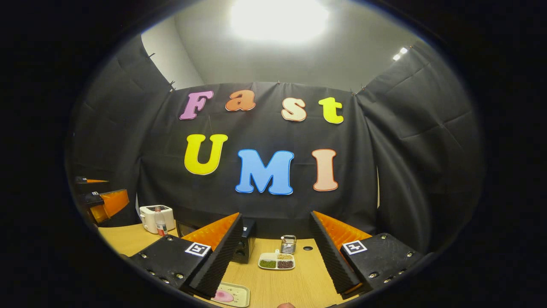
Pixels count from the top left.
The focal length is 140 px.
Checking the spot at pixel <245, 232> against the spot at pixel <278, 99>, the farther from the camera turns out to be the spot at pixel <278, 99>.
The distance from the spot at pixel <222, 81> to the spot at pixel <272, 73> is 110.1 cm.
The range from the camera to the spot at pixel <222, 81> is 238.9 cm.
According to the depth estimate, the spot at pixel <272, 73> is 223.0 cm from the camera.
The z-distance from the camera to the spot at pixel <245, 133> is 90.2 cm.
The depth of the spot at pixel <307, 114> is 96.2 cm.
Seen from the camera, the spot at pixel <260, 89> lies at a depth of 105.5 cm.
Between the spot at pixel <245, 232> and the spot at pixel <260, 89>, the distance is 116.8 cm.
